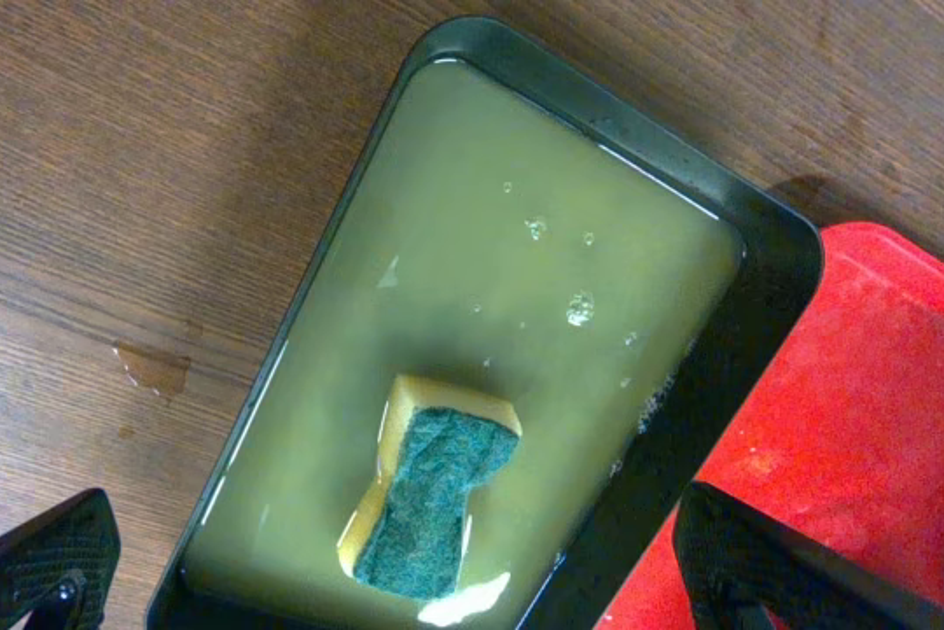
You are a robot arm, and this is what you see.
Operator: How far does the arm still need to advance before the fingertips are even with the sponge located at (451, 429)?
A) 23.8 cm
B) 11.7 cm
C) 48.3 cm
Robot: B)
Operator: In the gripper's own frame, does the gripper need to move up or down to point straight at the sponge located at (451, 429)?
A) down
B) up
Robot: A)
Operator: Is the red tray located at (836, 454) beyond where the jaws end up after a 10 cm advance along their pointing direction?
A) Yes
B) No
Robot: A)
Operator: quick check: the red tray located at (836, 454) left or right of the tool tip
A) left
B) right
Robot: B)
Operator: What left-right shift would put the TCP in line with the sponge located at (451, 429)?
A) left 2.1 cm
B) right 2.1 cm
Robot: B)
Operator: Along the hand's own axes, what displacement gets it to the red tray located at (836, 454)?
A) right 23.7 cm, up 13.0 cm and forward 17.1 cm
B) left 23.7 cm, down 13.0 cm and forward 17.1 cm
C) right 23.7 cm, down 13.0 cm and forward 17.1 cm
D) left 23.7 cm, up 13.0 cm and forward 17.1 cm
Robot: C)
